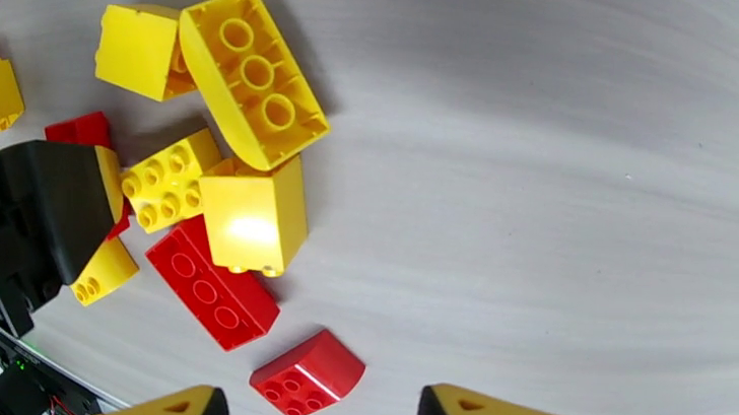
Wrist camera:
Assuming x increases rightward, does the long red brick near (210, 284) have a larger x-coordinate than the image's centre pixel?
Answer:
no
Moving sideways, through which edge could the long red brick near (210, 284) leave the frame only after the longer trip: right or left?
Answer:
right
